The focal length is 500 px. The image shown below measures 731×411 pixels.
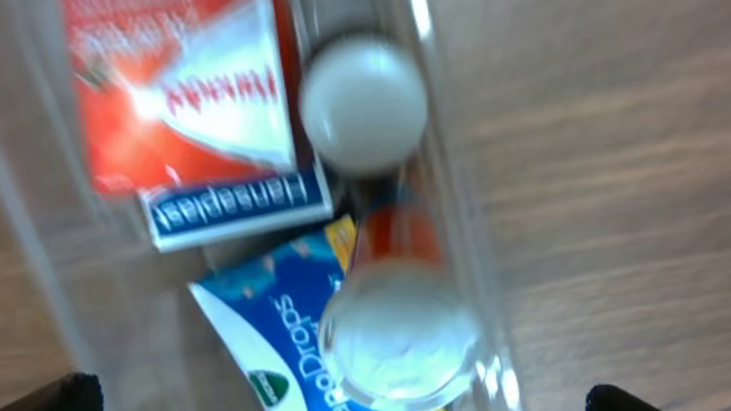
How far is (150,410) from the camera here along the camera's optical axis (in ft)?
0.87

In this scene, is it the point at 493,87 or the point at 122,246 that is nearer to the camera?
the point at 493,87

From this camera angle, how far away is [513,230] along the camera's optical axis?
23.2 cm

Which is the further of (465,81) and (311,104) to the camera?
(465,81)

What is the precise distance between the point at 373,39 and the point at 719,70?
0.464ft

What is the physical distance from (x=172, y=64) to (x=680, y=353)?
0.836 feet

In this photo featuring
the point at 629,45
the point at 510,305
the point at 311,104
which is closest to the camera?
the point at 311,104

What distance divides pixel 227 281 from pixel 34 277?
4.70 inches

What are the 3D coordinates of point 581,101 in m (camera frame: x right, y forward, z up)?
(0.091, 0.217, 0.044)

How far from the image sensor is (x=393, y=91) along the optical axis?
14.7cm

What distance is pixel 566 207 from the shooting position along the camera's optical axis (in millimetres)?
228

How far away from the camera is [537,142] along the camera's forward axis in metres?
0.22

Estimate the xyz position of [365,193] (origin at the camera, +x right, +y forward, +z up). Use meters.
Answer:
(0.000, 0.207, 0.005)

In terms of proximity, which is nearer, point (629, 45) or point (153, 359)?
point (629, 45)

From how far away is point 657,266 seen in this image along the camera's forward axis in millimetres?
233

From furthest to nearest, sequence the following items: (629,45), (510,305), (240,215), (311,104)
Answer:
(510,305) > (629,45) > (240,215) > (311,104)

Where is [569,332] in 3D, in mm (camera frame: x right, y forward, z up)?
(98, 243, -61)

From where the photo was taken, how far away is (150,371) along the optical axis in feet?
0.85

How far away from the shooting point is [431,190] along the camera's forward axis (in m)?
0.23

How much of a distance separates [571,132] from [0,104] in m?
0.26

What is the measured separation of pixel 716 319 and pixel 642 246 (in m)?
0.05

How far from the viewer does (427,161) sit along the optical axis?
0.741 ft

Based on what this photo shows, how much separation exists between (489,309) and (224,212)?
0.437ft
